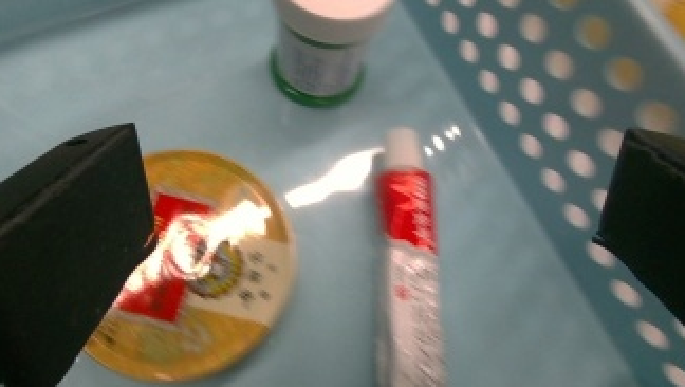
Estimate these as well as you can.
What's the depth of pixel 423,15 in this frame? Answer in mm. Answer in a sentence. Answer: The camera is separated from pixel 423,15 by 199 millimetres.
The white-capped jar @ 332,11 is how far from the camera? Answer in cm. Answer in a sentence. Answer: The estimated depth of the white-capped jar @ 332,11 from the camera is 13.7 centimetres.
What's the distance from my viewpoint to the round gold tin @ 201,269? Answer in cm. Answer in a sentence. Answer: The round gold tin @ 201,269 sits 13.9 centimetres from the camera.
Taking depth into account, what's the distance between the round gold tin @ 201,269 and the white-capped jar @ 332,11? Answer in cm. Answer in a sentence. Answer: distance from the round gold tin @ 201,269 to the white-capped jar @ 332,11 is roughly 8.7 centimetres
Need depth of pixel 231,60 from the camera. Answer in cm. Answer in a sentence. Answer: Pixel 231,60 has a depth from the camera of 19.1 centimetres.
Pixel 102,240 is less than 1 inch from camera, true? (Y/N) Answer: N
